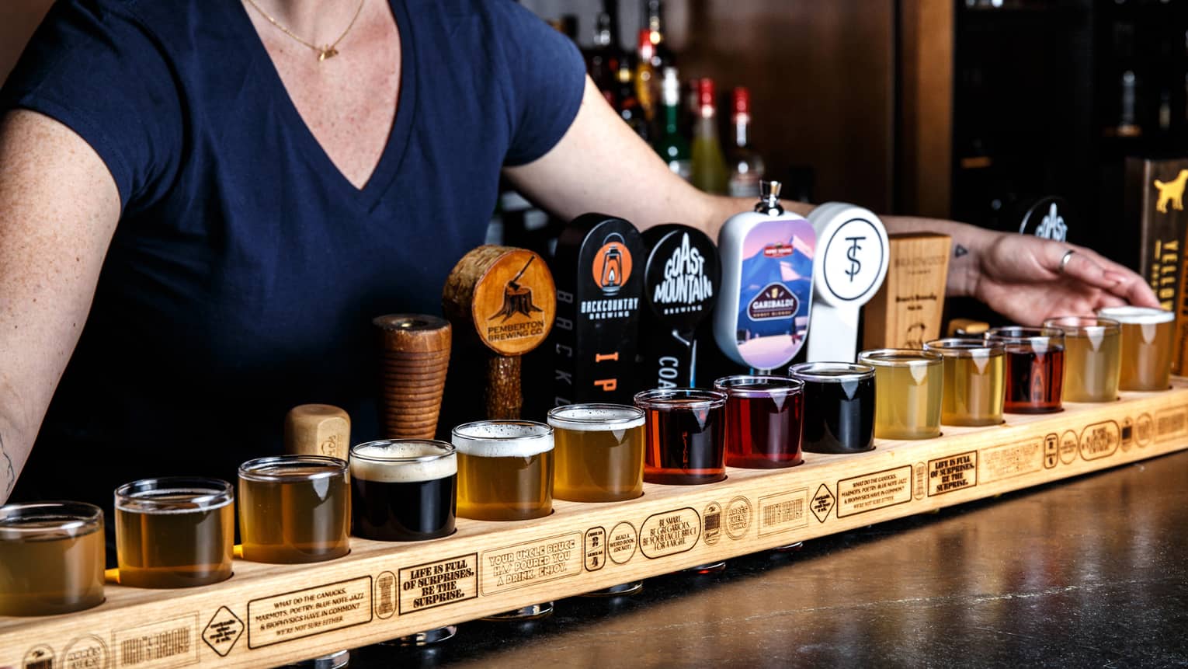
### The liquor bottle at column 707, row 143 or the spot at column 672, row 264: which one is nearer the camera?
The spot at column 672, row 264, I think.

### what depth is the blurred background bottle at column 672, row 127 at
Approximately 315.1 centimeters.

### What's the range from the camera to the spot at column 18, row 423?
It's 155.7 centimeters away.

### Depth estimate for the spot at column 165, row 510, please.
Roughly 143.2 centimeters.

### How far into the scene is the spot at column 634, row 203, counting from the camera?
About 213.1 centimeters.

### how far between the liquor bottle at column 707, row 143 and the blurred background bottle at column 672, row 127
It's about 8.6 centimeters.

